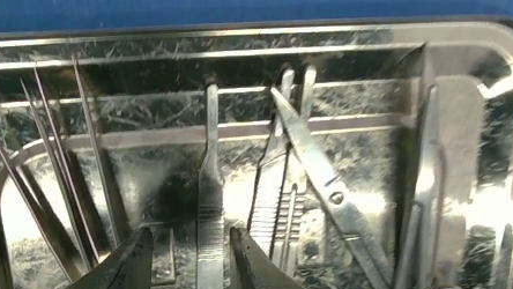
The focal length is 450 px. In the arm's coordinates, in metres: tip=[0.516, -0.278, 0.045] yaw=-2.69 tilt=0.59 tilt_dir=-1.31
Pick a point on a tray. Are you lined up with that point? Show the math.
Tray: pixel (186, 36)
Going straight down, the gripper lands at: (187, 216)
Error right in the picture ≈ 0.000 m
Error up in the picture ≈ 0.064 m
Picture right, in the arm's axes = (cos(yaw), sin(yaw)) = (cos(-2.69), sin(-2.69)) = (-0.900, -0.436)
Picture up, in the arm's axes = (-sin(yaw), cos(yaw)) = (0.436, -0.900)
Move = error right × picture right + error up × picture up = 0.000 × (-0.900, -0.436) + 0.064 × (0.436, -0.900) = (0.028, -0.058) m
New position = tip + move = (0.516, -0.278) + (0.028, -0.058) = (0.544, -0.336) m
Length of the move = √(0.028² + (-0.058)²) = 0.064 m
Lined up (within 0.02 m)? 0.064 ≥ 0.02, so no
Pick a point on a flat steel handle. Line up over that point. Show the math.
Flat steel handle: pixel (209, 180)
Going straight down, the gripper lands at: (187, 216)
Error right in the picture ≈ 0.008 m
Error up in the picture ≈ 0.014 m
Picture right, in the arm's axes = (cos(yaw), sin(yaw)) = (cos(-2.69), sin(-2.69)) = (-0.900, -0.436)
Picture up, in the arm's axes = (-sin(yaw), cos(yaw)) = (0.436, -0.900)
Move = error right × picture right + error up × picture up = 0.008 × (-0.900, -0.436) + 0.014 × (0.436, -0.900) = (-0.001, -0.016) m
New position = tip + move = (0.516, -0.278) + (-0.001, -0.016) = (0.515, -0.294) m
Length of the move = √((-0.001)² + (-0.016)²) = 0.016 m
Already lined up (within 0.02 m)? 0.016 < 0.02, so yes
